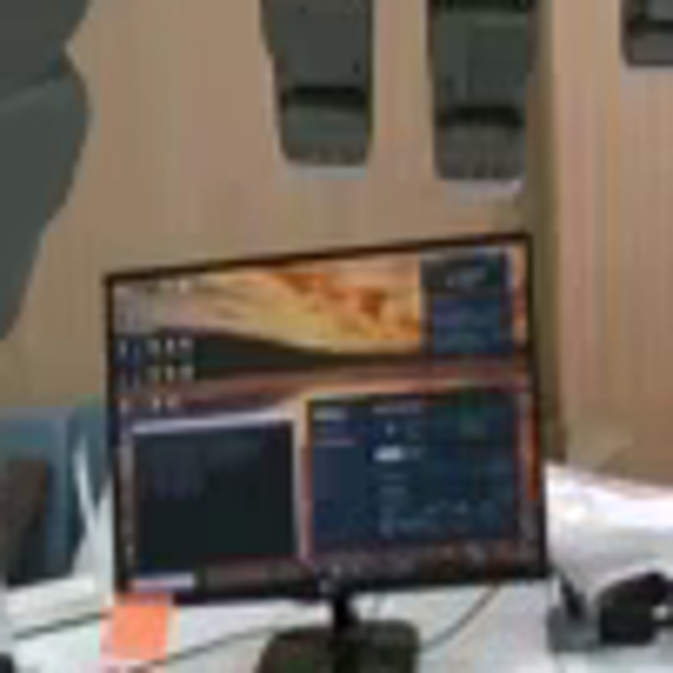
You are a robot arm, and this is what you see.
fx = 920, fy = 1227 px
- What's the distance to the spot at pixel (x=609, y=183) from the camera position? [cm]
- about 259.6 centimetres
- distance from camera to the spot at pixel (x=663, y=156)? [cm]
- about 259.3 centimetres
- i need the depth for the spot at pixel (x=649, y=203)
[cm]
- about 259.9 centimetres
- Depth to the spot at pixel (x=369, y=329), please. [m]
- about 1.127 metres
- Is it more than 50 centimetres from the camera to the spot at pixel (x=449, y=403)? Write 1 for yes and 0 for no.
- 1
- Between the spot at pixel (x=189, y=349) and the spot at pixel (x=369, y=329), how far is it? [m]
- about 0.225 metres
